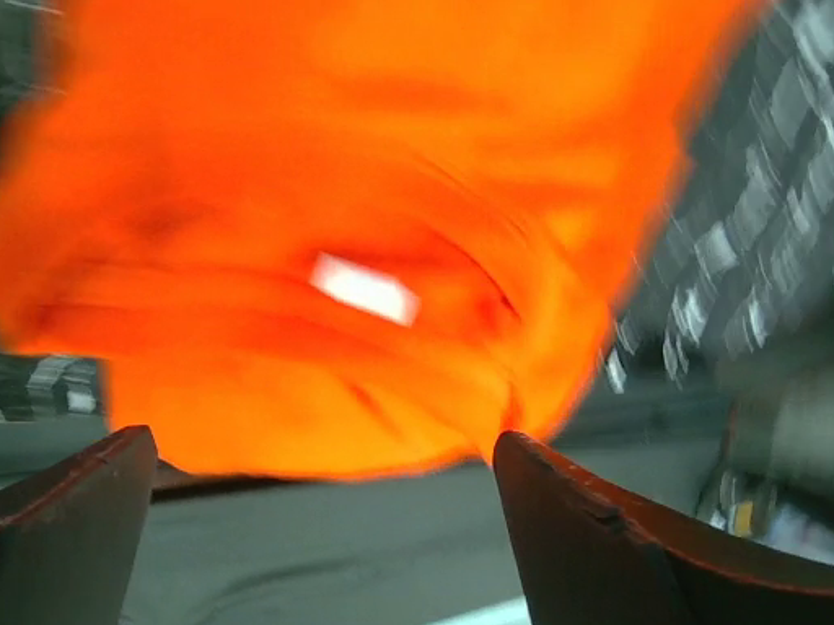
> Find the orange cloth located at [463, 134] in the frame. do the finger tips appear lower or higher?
lower
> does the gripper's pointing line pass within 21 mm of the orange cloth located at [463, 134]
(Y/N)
N
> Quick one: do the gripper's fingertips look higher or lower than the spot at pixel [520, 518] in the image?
higher
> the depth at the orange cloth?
approximately 194 mm
